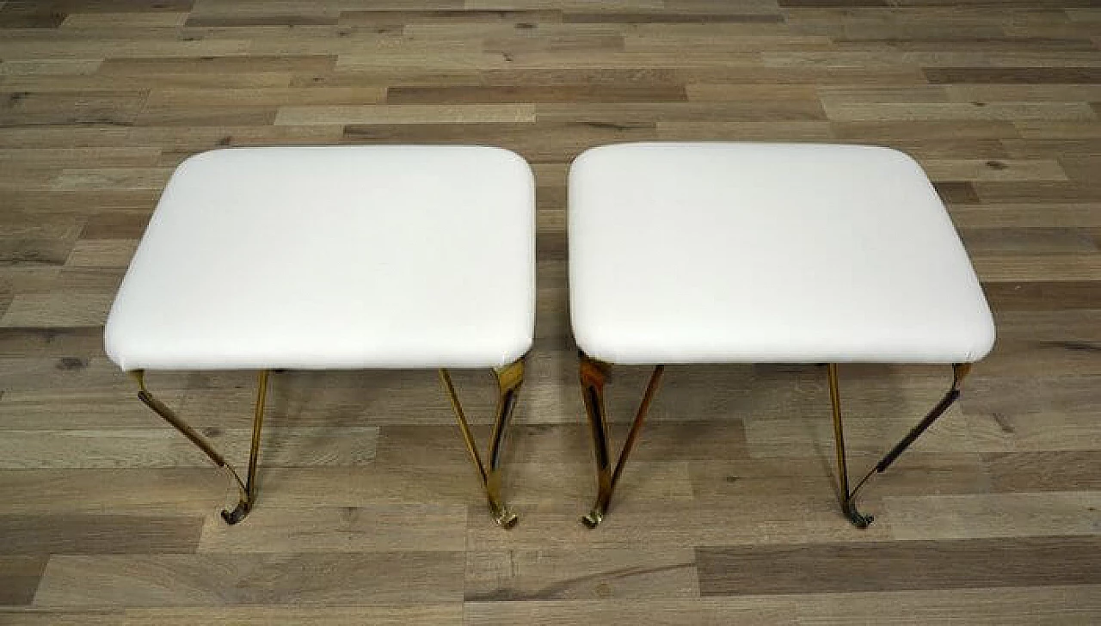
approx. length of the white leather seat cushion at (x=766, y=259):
48.8 centimetres
